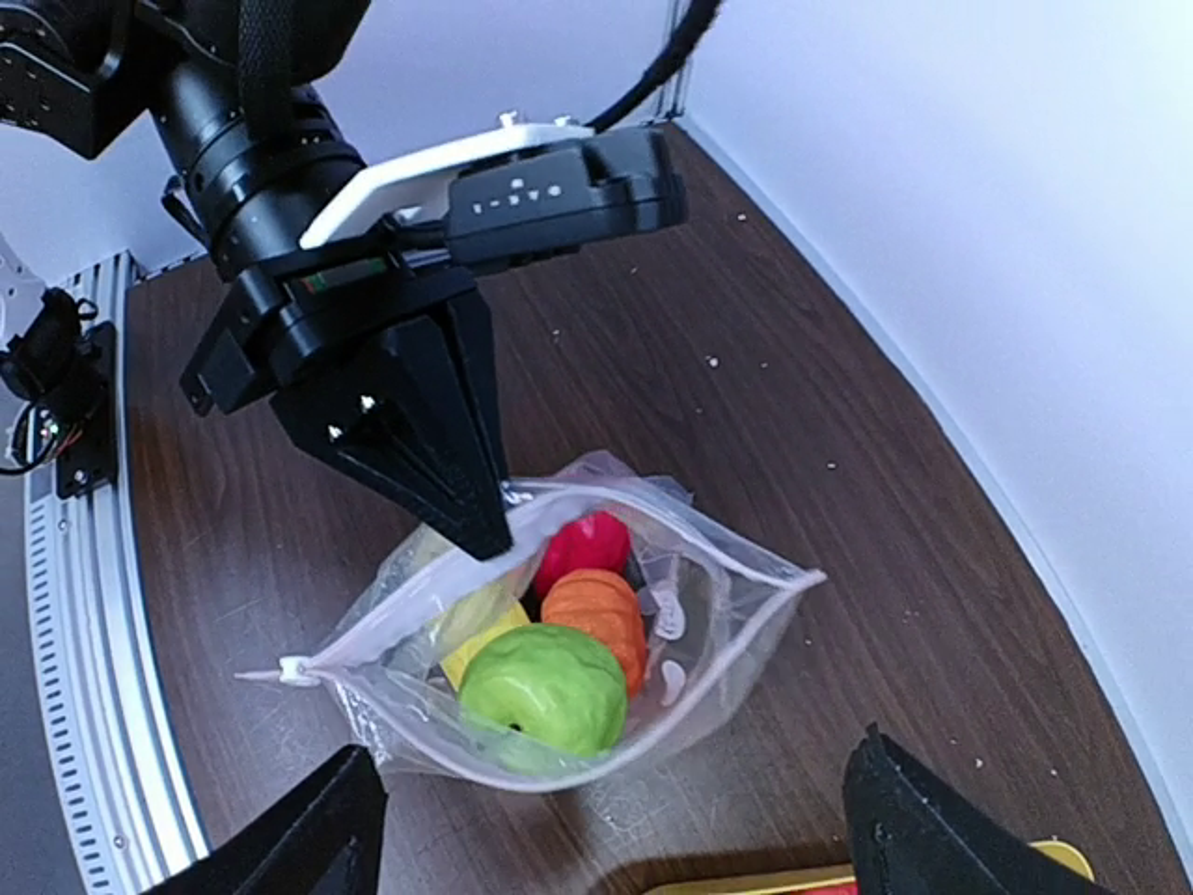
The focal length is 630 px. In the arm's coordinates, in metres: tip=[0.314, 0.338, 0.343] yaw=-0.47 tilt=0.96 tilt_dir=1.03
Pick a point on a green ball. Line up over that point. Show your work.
Green ball: pixel (543, 687)
Going straight down, the gripper lands at: (563, 786)
Gap right in the image ≈ -0.013 m
Gap up in the image ≈ 0.043 m
Image right, in the arm's axes = (cos(yaw), sin(yaw)) = (cos(-0.47), sin(-0.47)) = (0.892, -0.453)
Image up, in the arm's axes = (-sin(yaw), cos(yaw)) = (0.453, 0.892)
Move = gap right · image right + gap up · image up = -0.013 · (0.892, -0.453) + 0.043 · (0.453, 0.892) = (0.008, 0.044) m
Target = tip + move = (0.314, 0.338) + (0.008, 0.044) = (0.322, 0.382) m
Length of the move = √(0.008² + 0.044²) = 0.045 m
Lined up before the move (within 0.02 m)? 0.045 ≥ 0.02, so no
